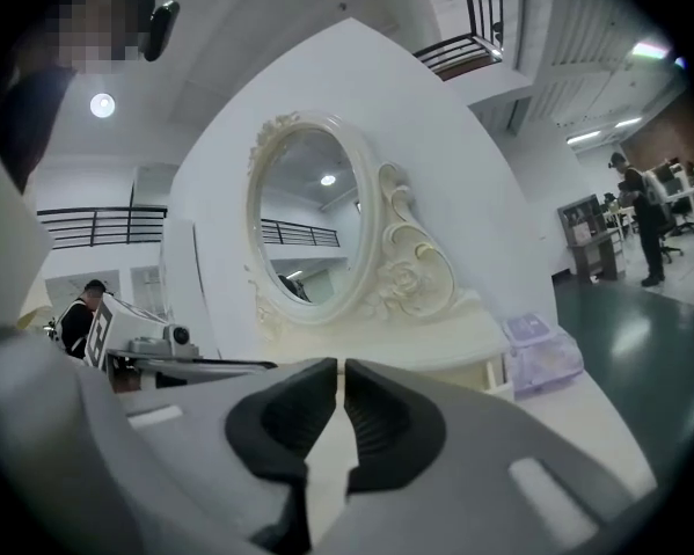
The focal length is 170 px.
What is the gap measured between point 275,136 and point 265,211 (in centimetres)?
28.1

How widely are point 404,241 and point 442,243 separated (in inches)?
2.89

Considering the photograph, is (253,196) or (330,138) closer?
(330,138)

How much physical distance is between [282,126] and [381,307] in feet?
2.095

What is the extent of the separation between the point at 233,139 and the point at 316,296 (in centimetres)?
106.0

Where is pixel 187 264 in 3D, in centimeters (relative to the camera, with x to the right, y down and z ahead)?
(-122.9, -9.3, 105.3)

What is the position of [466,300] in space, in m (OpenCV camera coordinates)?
(0.212, 0.042, 0.275)

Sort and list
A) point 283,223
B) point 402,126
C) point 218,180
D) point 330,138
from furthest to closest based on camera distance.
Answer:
point 218,180 > point 283,223 > point 330,138 > point 402,126

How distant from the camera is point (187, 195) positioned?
1.324 metres

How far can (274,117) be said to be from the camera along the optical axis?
44.4cm

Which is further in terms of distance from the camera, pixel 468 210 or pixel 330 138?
pixel 330 138

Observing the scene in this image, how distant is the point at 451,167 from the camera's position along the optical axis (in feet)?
0.942

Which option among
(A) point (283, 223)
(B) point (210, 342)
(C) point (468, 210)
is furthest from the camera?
(B) point (210, 342)

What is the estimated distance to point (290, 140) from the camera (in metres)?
0.482

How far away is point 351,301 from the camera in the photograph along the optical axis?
1.279ft

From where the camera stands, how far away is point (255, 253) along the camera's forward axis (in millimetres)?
599

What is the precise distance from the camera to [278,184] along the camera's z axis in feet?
1.862

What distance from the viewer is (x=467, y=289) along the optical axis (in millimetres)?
287

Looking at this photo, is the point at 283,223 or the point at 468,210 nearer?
the point at 468,210

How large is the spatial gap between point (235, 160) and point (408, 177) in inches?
36.31

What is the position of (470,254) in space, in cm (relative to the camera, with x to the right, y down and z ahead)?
(23.3, -4.3, 28.8)

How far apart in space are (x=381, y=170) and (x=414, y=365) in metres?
0.345

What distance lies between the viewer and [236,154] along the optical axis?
71.8 cm
